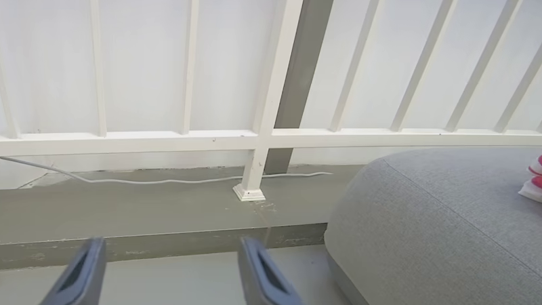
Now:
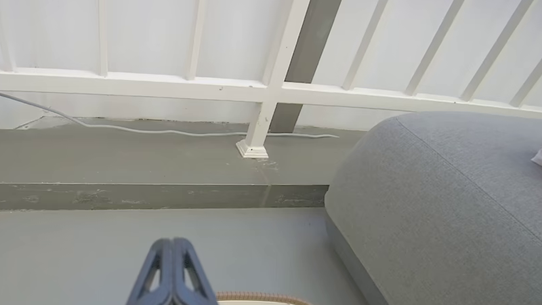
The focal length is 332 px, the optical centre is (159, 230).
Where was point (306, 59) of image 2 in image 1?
[292, 107]
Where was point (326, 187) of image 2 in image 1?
[324, 225]
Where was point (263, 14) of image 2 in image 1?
[248, 68]
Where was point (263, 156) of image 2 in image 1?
[261, 198]
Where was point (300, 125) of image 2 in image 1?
[293, 164]
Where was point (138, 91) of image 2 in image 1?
[136, 148]
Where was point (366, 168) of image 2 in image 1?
[360, 208]
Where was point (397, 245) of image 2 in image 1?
[399, 284]
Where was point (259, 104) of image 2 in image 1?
[252, 151]
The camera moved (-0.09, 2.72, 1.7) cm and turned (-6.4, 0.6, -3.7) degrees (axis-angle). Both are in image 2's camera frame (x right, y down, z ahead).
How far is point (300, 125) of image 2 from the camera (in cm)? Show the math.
In image 1: (293, 164)
Lens distortion: small
With the camera's turn undone = (293, 164) rotated by (6.4, -0.6, 3.7) degrees = (298, 134)
Disparity in y = 134 - 125 = 9 px, too small to triangulate
Depth by eye ≈ 106.1 cm
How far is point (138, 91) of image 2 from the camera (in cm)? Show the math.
In image 1: (136, 148)
Lens distortion: small
With the camera's turn undone = (136, 148) rotated by (6.4, -0.6, 3.7) degrees = (138, 106)
Disparity in y = 106 - 91 = 15 px
Pixels from centre = 106 - 230 = -124 px
Depth = (focal length · move down - pixels from centre · move ahead) / disparity = (332 · 2.72 - (-124) · 1.7) / 15 = (903.04 - (-210.8)) / 15 = 1113.84 / 15 = 74.3 cm
